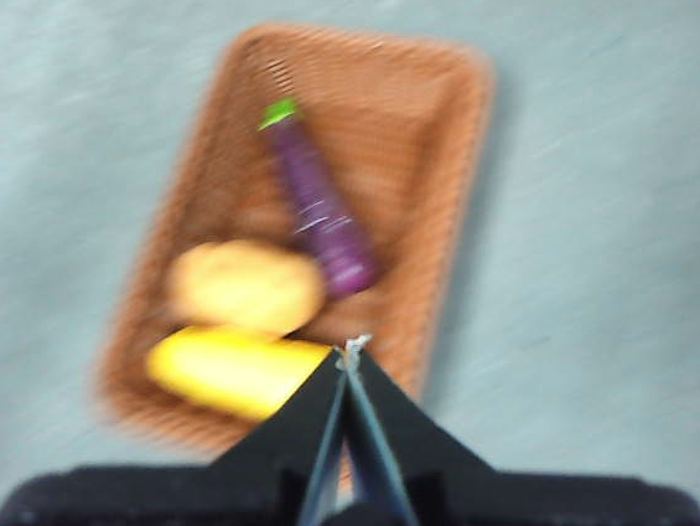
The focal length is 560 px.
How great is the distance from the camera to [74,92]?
19.63 inches

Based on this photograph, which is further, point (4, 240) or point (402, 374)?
point (4, 240)

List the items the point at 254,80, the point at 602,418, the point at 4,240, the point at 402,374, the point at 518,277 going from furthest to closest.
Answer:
the point at 4,240
the point at 254,80
the point at 518,277
the point at 602,418
the point at 402,374

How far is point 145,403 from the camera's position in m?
0.344

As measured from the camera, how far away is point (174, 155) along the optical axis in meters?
0.465

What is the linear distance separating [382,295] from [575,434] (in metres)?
0.154

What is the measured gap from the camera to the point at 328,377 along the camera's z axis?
110 mm

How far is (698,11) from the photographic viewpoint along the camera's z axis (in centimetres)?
44.1

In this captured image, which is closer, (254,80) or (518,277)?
(518,277)

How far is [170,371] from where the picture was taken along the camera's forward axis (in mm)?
362

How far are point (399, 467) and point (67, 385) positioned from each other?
1.333 ft

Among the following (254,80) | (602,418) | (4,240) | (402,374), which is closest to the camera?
(402,374)

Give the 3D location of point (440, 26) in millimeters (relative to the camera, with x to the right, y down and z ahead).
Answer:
(77, -200, 471)

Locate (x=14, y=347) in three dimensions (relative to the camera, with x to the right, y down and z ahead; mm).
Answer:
(-256, 65, 432)

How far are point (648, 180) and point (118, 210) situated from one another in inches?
16.11

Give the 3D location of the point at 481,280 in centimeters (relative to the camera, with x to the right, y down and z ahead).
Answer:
(9.5, 1.3, 40.2)

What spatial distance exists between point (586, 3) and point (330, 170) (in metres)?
0.255

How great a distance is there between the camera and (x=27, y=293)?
0.444 meters

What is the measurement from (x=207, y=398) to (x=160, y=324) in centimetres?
6.0

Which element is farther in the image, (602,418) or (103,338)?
(103,338)

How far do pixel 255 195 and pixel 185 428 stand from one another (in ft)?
0.612

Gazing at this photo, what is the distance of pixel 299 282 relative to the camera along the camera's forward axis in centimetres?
35.7

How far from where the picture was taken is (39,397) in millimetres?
418
